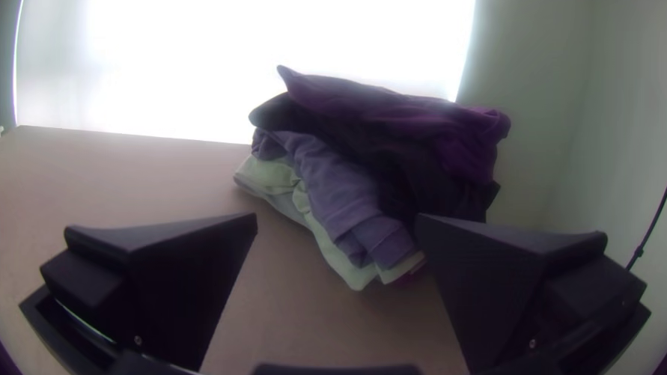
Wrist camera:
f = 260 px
> For the log: distance between the spot at pixel (x=548, y=208) and the spot at pixel (x=199, y=266)? Answer in centimetres.
156
> Find the distance between the spot at pixel (x=453, y=266) and the camera. Answer in centimetres.
8
> Which object has the greater depth, the spot at pixel (x=192, y=156) or the spot at pixel (x=400, y=294)?
spot at pixel (x=192, y=156)
> Does the spot at pixel (x=384, y=124) lie farther from the camera than the spot at pixel (x=548, y=208)?
no
> Checking: how far is the spot at pixel (x=199, y=266) from my camera right now? Answer in centimetres.
7
> What is the distance between the camera and the spot at pixel (x=532, y=13)? Answer in centimetres.
53
> how far is it the spot at pixel (x=384, y=124) to the spot at pixel (x=400, y=294)
Answer in centimetres.
17
